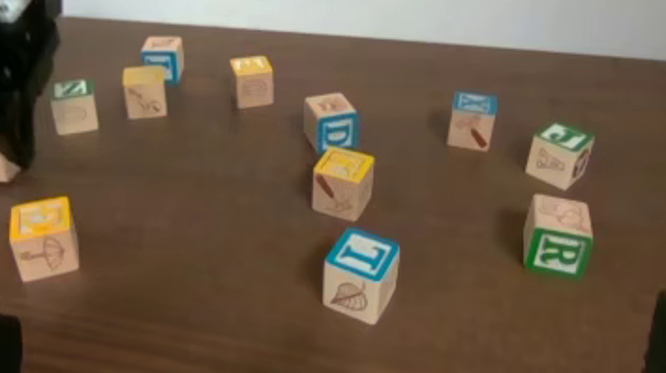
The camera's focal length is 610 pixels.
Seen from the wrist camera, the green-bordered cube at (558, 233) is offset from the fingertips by 14.0 centimeters right.
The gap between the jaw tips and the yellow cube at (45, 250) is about 27.0 centimeters.
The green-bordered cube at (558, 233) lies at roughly 33.2 centimeters from the camera.
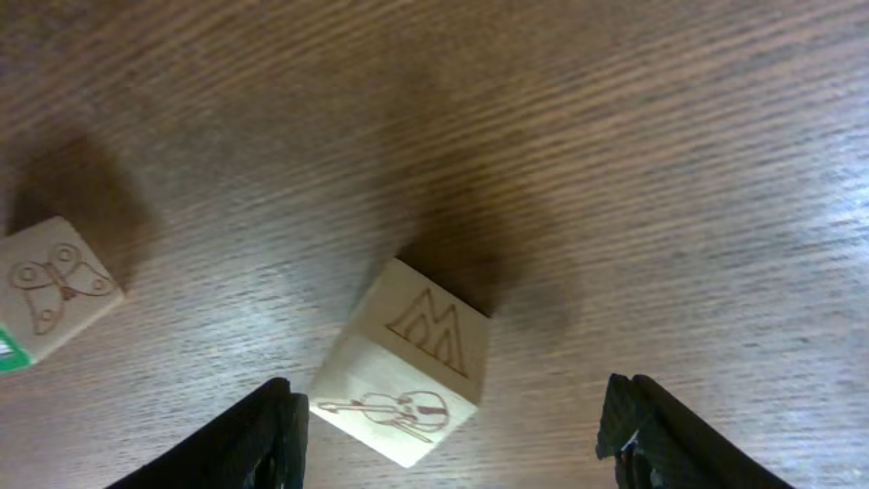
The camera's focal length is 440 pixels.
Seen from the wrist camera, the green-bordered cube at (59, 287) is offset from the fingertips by 10.3 centimeters left.
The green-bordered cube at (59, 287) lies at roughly 12.1 centimeters from the camera.
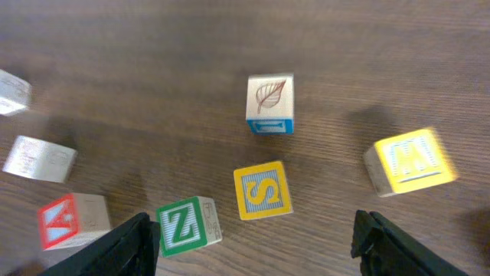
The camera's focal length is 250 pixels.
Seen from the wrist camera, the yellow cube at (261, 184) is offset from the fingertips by 1.1 centimeters right.
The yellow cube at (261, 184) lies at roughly 14.8 centimeters from the camera.
